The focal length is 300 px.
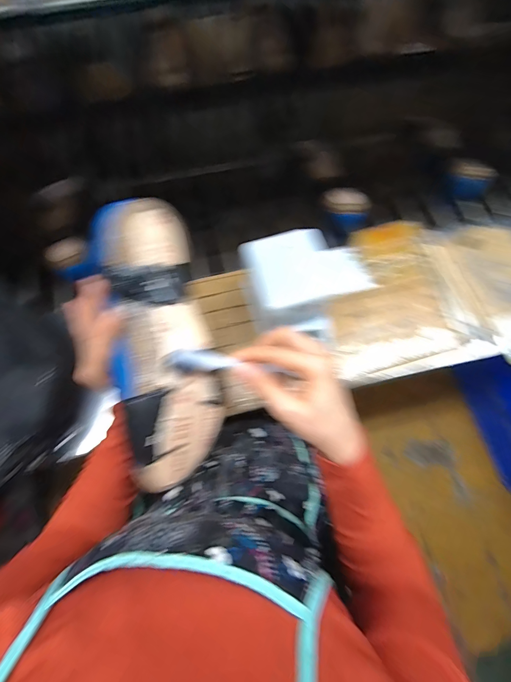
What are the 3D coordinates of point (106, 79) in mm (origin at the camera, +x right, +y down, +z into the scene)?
(-474, -834, 966)

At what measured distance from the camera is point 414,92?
3.663 ft

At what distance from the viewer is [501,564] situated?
1.117 m

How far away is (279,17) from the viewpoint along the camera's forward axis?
0.954m

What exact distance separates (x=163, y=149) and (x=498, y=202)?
1.136m

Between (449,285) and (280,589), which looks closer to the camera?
(280,589)

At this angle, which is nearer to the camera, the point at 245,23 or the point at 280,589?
the point at 280,589

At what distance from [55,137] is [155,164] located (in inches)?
13.36

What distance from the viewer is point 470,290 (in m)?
0.511

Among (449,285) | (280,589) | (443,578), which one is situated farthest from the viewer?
(443,578)

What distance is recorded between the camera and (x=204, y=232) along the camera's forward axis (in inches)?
61.32

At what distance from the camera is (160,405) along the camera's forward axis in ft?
0.789

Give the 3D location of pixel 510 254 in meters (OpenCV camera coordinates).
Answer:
(0.434, -0.147, 0.515)

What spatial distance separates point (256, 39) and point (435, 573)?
1.902m

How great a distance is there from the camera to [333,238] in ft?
2.001

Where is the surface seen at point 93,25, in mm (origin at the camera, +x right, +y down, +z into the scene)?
(-444, -866, 832)

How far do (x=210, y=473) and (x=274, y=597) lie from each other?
0.232 meters

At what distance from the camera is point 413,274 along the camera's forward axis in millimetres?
512

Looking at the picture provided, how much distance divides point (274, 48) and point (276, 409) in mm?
1308

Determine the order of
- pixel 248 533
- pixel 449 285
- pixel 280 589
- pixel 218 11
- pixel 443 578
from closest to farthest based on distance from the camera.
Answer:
pixel 280 589, pixel 248 533, pixel 449 285, pixel 218 11, pixel 443 578

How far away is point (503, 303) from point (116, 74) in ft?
4.088

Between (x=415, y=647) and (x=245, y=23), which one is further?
(x=245, y=23)

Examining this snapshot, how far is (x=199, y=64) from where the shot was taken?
0.998 metres
